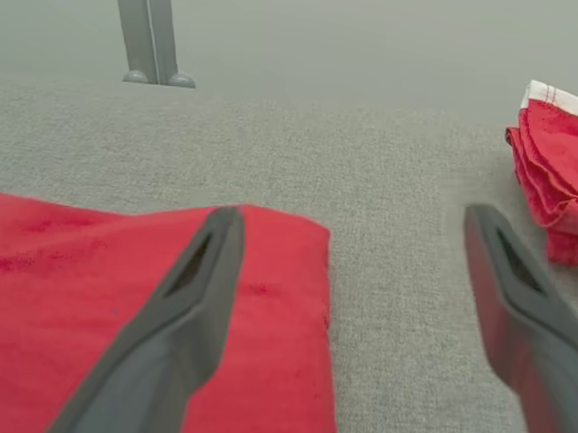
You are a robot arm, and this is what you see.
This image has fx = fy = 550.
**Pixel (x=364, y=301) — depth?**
About 0.272 m

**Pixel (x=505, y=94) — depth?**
About 0.778 m

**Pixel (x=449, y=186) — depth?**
About 0.352 m

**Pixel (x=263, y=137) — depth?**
About 0.402 m

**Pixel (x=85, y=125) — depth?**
About 0.406 m

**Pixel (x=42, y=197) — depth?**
About 0.331 m

